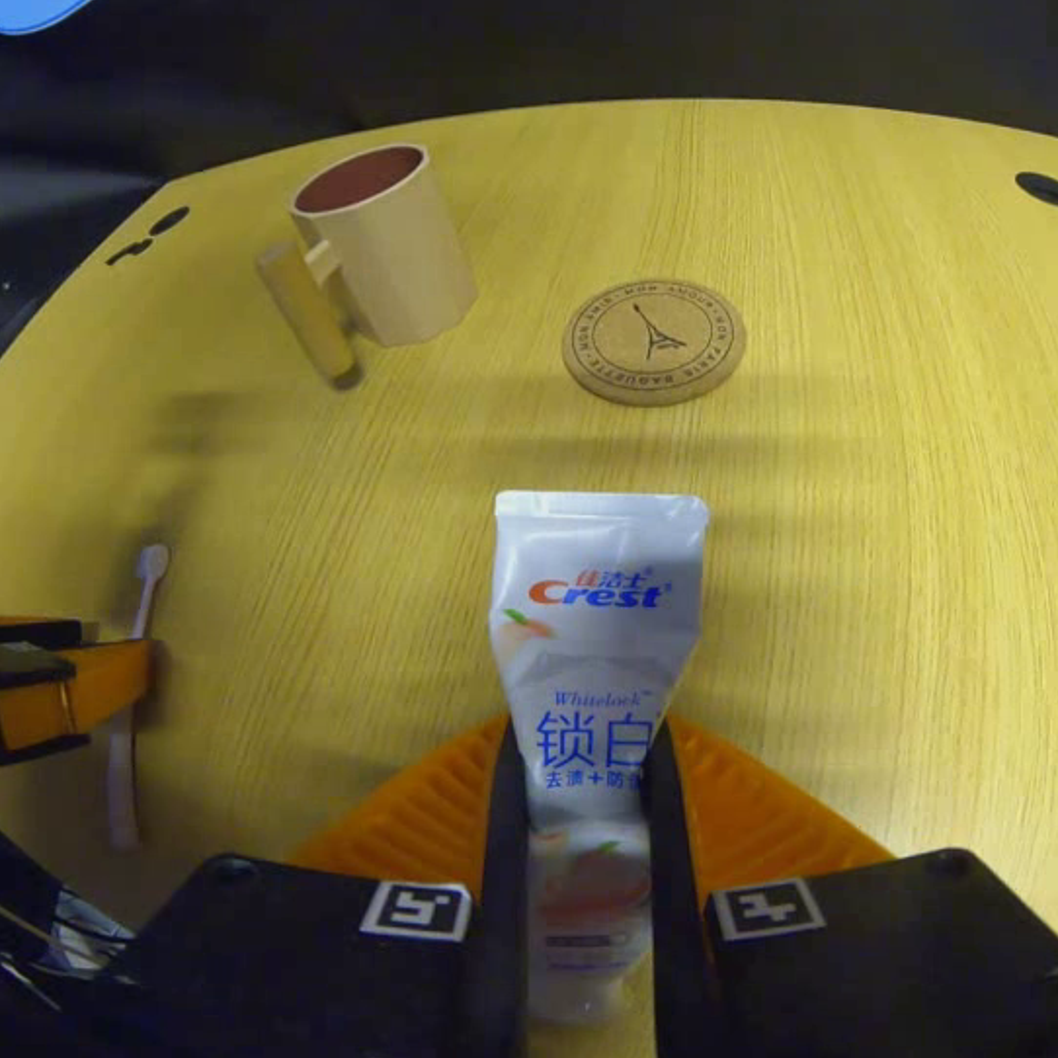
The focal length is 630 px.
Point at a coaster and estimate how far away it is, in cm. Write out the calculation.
Pixel: (654, 342)
Edge pixels: (565, 343), (742, 343)
Span in the image = 742 - 565 = 177 px
Actual span: about 9.0 cm
Distance = focal length * actual span / span in the image = 630 * 9.0 / 177 = 32.0 cm
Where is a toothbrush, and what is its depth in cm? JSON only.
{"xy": [123, 789], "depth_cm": 20.7}
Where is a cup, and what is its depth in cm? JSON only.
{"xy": [383, 248], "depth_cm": 28.5}
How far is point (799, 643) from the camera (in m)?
0.212
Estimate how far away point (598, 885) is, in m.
0.096
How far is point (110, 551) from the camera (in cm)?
29.7
